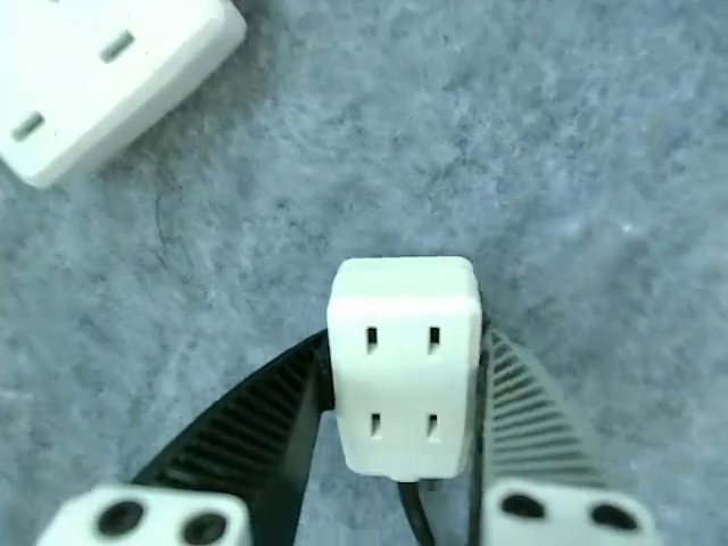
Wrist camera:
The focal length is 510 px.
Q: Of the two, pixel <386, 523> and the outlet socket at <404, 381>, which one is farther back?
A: Pixel <386, 523>
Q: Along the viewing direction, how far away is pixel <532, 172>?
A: 11.8 cm
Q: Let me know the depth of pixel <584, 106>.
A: 11.2 cm
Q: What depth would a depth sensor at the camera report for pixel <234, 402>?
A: 9.9 cm
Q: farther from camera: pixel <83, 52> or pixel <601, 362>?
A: Pixel <601, 362>
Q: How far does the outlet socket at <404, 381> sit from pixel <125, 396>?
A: 8.0 cm
